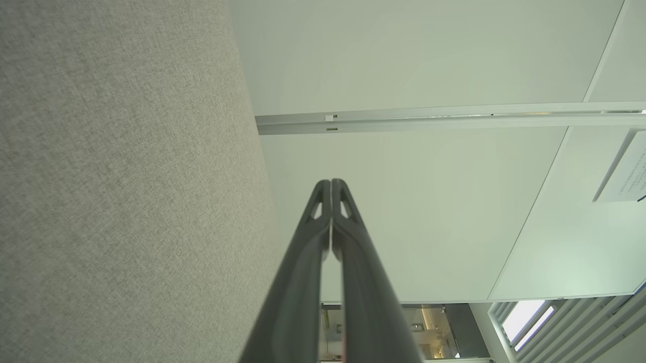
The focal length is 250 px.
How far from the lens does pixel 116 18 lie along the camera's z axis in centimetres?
15.2

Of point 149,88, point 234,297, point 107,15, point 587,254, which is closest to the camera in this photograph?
point 107,15

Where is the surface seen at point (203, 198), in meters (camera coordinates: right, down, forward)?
(-0.122, 0.026, 0.246)

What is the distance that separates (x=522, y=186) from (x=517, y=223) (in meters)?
0.16

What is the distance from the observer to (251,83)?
2.296 ft

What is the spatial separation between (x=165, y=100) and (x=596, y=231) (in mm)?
1344

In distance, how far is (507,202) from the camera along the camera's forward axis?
0.83 m

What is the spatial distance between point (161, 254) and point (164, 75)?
145mm

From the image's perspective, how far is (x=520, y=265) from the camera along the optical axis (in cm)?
97.0

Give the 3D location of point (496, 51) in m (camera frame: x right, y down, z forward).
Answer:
(0.435, -0.307, 0.600)

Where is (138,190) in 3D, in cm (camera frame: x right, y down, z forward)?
(-13.2, 1.3, 17.1)

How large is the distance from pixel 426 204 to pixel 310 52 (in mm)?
630

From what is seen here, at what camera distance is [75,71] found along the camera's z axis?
0.424ft

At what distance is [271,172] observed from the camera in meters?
0.86

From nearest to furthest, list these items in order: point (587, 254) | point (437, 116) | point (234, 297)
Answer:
point (234, 297), point (437, 116), point (587, 254)

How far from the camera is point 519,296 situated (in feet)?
3.50

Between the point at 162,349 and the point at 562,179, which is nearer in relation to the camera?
the point at 162,349

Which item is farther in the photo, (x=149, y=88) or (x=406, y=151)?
(x=406, y=151)

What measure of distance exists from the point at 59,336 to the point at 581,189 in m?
1.20

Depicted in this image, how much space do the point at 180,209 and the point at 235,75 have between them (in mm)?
201

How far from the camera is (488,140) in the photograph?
726mm

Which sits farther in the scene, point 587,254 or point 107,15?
point 587,254

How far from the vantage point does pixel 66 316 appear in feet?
0.41
